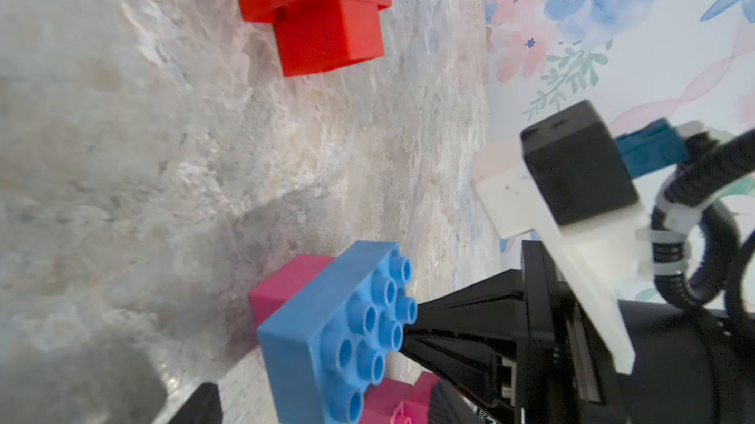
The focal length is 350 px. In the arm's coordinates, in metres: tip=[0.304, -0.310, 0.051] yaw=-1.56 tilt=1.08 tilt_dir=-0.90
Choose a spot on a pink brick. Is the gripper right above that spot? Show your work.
Pink brick: pixel (300, 270)
Spot straight below the gripper: (326, 394)
Error right in the picture ≈ 0.020 m (measured parallel to the ground, though from here the point appears left of the landing spot)
Error up in the picture ≈ 0.027 m
Picture right, in the arm's axes = (cos(yaw), sin(yaw)) = (cos(-1.56), sin(-1.56)) = (0.011, -1.000)
Picture up, in the arm's axes = (-sin(yaw), cos(yaw)) = (1.000, 0.011)
Move = error right × picture right + error up × picture up = 0.020 × (0.011, -1.000) + 0.027 × (1.000, 0.011) = (0.027, -0.020) m
Goal = tip + move = (0.304, -0.310) + (0.027, -0.020) = (0.331, -0.330) m
Distance to move = √(0.027² + (-0.020)²) = 0.034 m
Lined up (within 0.02 m)? 0.034 ≥ 0.02, so no
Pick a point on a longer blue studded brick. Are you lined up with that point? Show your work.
Longer blue studded brick: pixel (328, 338)
Spot straight below the gripper: (326, 394)
Error right in the picture ≈ -0.001 m
Error up in the picture ≈ 0.014 m
Picture right, in the arm's axes = (cos(yaw), sin(yaw)) = (cos(-1.56), sin(-1.56)) = (0.011, -1.000)
Picture up, in the arm's axes = (-sin(yaw), cos(yaw)) = (1.000, 0.011)
Move = error right × picture right + error up × picture up = -0.001 × (0.011, -1.000) + 0.014 × (1.000, 0.011) = (0.014, 0.001) m
Goal = tip + move = (0.304, -0.310) + (0.014, 0.001) = (0.318, -0.309) m
Distance to move = √(0.014² + 0.001²) = 0.014 m
Lined up (within 0.02 m)? 0.014 < 0.02, so yes
